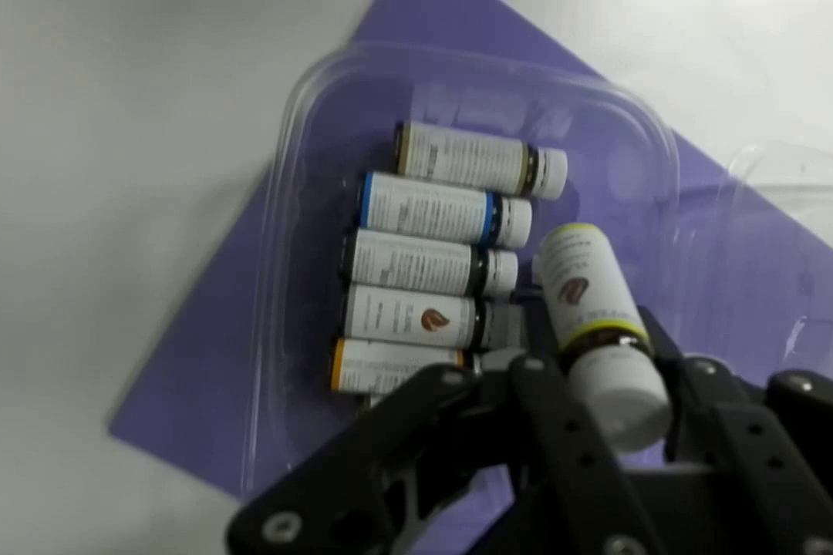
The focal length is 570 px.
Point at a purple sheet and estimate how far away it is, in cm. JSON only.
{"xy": [772, 286], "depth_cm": 29.7}
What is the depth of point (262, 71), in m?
0.244
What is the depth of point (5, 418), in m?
0.236
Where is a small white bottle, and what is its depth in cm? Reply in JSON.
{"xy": [477, 160], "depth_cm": 24.0}
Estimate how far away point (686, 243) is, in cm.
28.5
